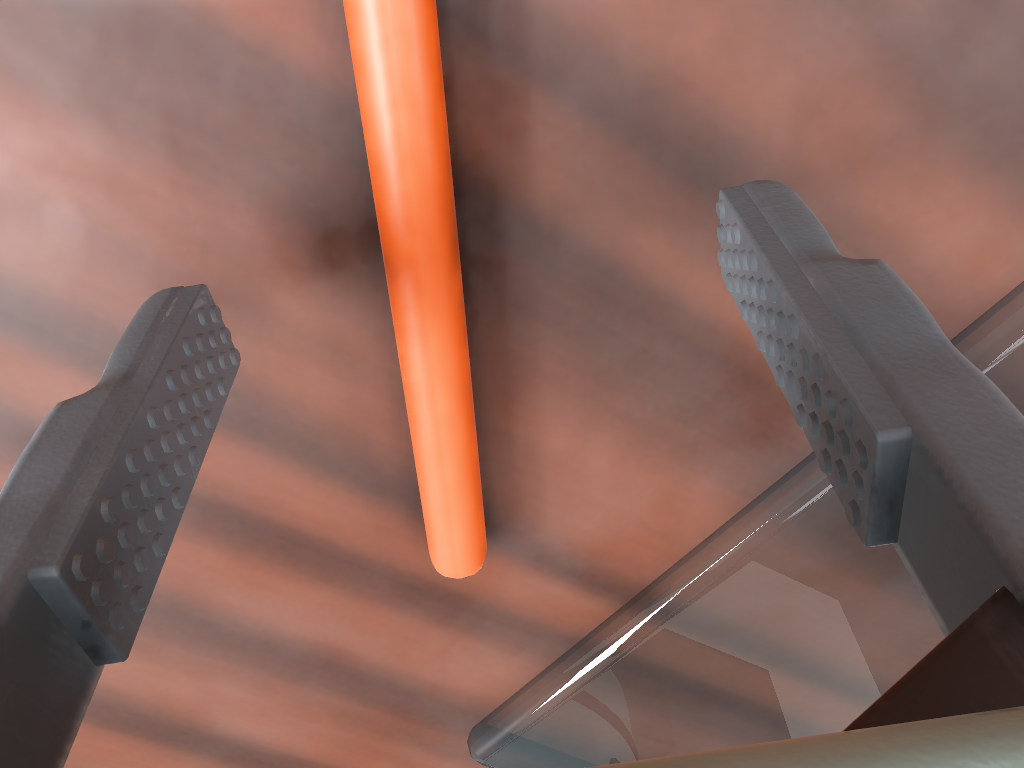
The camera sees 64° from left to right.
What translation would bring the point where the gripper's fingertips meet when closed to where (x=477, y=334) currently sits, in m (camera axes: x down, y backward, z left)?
(0.007, -0.026, -0.001)

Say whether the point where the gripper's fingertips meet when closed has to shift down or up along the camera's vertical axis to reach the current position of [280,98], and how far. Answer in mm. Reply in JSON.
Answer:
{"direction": "up", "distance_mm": 28}

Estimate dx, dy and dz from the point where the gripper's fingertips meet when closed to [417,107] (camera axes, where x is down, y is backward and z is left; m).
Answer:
(-0.023, 0.012, 0.007)

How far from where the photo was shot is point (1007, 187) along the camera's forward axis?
14.7 centimetres

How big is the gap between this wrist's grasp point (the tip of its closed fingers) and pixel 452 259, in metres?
0.007

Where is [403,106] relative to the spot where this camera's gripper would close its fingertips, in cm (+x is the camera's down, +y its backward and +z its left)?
(-2.3, 1.3, 0.9)

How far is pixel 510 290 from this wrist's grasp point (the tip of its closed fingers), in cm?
2.2

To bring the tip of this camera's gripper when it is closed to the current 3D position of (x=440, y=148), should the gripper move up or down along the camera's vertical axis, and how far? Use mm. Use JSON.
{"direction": "up", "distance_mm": 19}

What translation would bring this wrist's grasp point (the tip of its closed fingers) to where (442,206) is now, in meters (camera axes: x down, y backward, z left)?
(-0.011, 0.002, 0.004)

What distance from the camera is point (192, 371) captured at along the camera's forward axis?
0.119 metres

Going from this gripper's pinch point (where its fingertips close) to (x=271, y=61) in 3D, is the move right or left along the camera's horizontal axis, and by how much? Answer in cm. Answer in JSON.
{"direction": "left", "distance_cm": 3.0}

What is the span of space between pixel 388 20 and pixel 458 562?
0.363 feet

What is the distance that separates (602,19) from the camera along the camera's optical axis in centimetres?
12.7

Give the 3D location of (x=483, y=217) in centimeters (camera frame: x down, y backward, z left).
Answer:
(-2.9, -14.5, 0.5)

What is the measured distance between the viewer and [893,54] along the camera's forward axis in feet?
0.433

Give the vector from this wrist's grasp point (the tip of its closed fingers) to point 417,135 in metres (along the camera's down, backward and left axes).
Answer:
(-0.020, 0.010, 0.007)

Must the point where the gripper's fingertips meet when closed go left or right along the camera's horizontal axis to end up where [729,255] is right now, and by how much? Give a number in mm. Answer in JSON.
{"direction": "right", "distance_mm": 40}

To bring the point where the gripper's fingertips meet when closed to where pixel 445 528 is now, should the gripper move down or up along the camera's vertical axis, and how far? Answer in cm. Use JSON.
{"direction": "down", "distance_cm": 4.7}
